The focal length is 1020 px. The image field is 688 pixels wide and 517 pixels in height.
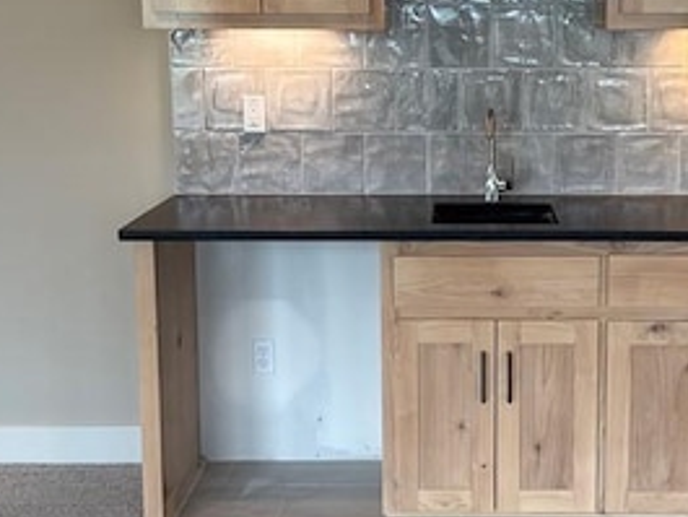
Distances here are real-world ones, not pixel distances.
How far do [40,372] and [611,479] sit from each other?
184 centimetres

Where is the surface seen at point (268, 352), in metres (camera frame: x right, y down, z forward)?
(-0.23, 0.30, 3.32)

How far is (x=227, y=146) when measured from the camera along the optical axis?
317 centimetres

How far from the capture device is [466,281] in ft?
8.57

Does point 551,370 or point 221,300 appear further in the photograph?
point 221,300

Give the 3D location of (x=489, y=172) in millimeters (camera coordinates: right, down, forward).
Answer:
(441, -259, 3037)

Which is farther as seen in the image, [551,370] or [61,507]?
[61,507]

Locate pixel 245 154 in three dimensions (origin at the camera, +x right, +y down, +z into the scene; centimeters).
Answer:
(-29, -32, 317)

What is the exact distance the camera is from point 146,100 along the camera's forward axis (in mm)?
3187

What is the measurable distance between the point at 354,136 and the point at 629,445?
4.00ft

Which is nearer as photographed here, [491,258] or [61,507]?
[491,258]

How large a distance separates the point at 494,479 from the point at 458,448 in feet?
0.43

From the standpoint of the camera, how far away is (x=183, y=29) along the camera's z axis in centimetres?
299

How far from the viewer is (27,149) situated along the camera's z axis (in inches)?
128

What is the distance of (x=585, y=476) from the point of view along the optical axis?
8.82 feet

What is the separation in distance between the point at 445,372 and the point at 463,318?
155 millimetres

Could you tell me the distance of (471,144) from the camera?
308 cm

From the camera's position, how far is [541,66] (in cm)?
302

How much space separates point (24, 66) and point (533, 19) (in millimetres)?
1552

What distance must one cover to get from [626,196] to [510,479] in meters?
0.94

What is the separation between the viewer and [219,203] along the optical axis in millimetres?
3045
